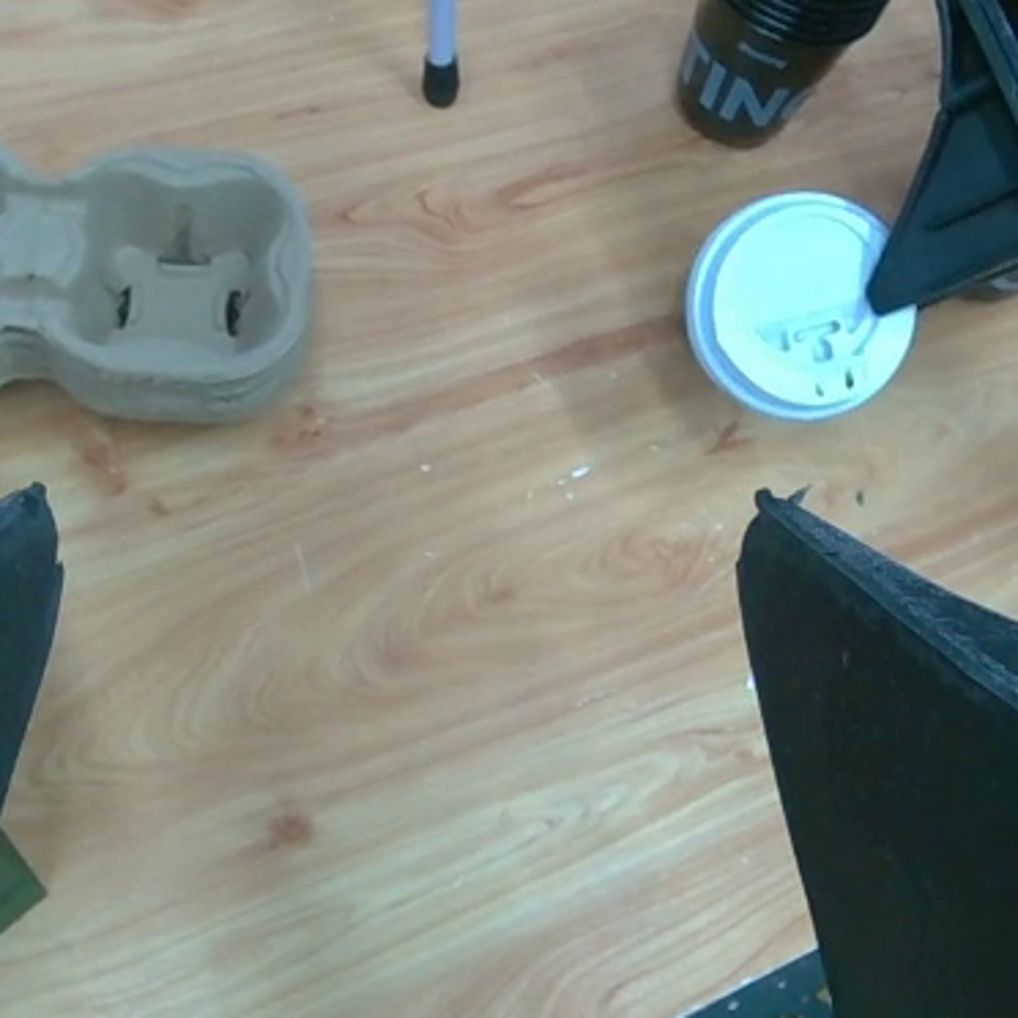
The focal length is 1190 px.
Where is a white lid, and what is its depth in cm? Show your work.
Position in the image: (794, 343)
Endpoints: (758, 204), (835, 415)
Size in pixels = √((835 − 758)² + (415 − 204)²) = 225 px
True size ≈ 8.7 cm
Depth = focal length × true size / size in pixels = 1190 × 8.7 / 225 = 46.0 cm
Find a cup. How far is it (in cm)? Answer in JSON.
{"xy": [762, 47], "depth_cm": 56.1}
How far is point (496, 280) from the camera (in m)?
0.577
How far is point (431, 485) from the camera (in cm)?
52.1
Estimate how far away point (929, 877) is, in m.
0.097
